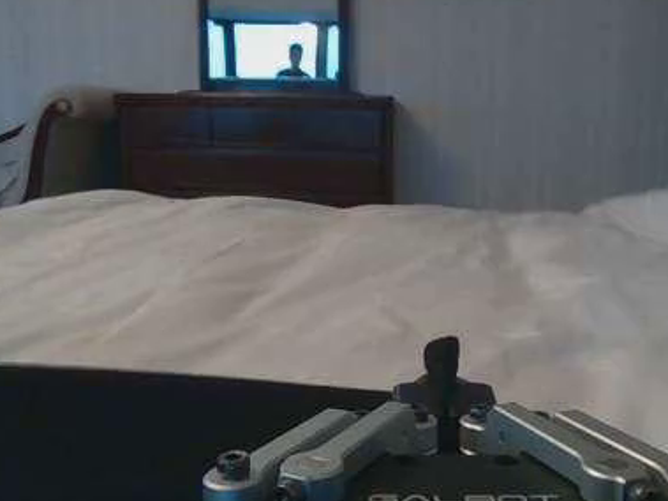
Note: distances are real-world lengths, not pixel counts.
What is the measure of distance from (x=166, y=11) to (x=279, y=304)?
9.933 feet

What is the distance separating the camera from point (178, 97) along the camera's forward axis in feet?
9.608

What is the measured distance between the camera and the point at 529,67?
3194 millimetres

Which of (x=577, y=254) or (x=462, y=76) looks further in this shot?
(x=462, y=76)

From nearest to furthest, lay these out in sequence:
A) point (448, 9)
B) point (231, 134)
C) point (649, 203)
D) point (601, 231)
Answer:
1. point (601, 231)
2. point (649, 203)
3. point (231, 134)
4. point (448, 9)

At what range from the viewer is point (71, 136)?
113.71 inches

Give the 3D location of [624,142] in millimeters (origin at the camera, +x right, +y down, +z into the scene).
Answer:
(1405, -525, 3199)

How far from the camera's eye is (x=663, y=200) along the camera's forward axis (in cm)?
111.0

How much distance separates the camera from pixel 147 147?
2983mm

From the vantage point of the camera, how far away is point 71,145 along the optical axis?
291.5 cm

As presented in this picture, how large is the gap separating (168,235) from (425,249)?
34.9 cm

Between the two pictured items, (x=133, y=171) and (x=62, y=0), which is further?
(x=62, y=0)

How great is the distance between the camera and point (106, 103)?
2928mm

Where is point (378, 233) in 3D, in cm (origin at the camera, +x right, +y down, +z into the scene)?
(6.7, -2.5, 102.8)

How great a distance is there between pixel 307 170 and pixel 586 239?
208.2cm

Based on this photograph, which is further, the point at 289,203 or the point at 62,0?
the point at 62,0

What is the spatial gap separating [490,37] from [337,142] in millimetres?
965

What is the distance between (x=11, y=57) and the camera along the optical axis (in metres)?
3.483

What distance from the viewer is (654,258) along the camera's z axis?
2.633 feet

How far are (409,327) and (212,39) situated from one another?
3001 millimetres

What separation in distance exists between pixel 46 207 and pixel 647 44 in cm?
285.9

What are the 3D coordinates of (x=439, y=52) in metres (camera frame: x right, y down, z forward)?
(0.505, -0.945, 3.232)

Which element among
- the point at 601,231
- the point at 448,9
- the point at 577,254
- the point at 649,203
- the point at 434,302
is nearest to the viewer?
the point at 434,302
